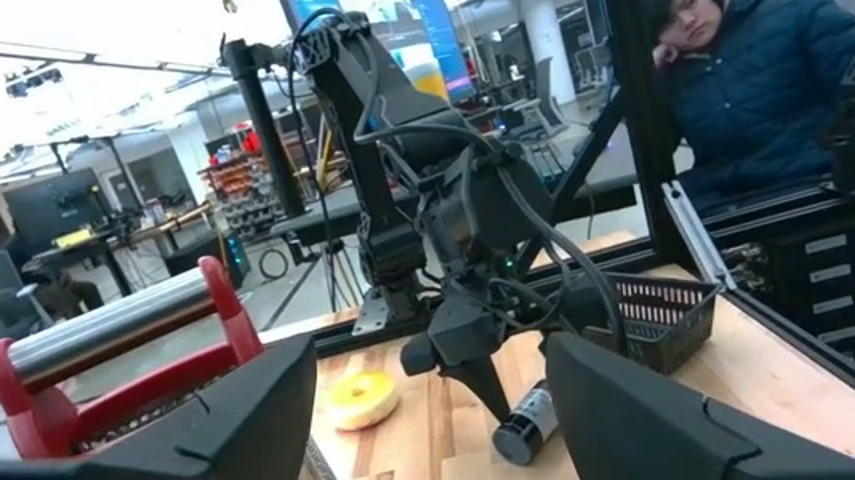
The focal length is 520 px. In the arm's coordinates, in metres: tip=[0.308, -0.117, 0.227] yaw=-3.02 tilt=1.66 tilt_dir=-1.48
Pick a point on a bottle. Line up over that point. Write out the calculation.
Bottle: at (527, 424)
Where the gripper would land: below the picture
Error right in the picture ≈ 0.040 m
Error up in the picture ≈ 0.275 m
Picture right, in the arm's axes = (cos(yaw), sin(yaw)) = (cos(-3.02), sin(-3.02)) = (-0.993, -0.121)
Picture up, in the arm's axes = (-sin(yaw), cos(yaw)) = (0.121, -0.993)
Move = error right · picture right + error up · picture up = 0.040 · (-0.993, -0.121) + 0.275 · (0.121, -0.993) = (-0.006, -0.278) m
Goal = tip + move = (0.308, -0.117) + (-0.006, -0.278) = (0.302, -0.395) m
Distance to move = √((-0.006)² + (-0.278)²) = 0.278 m
Already lined up (within 0.02 m)? 0.278 ≥ 0.02, so no
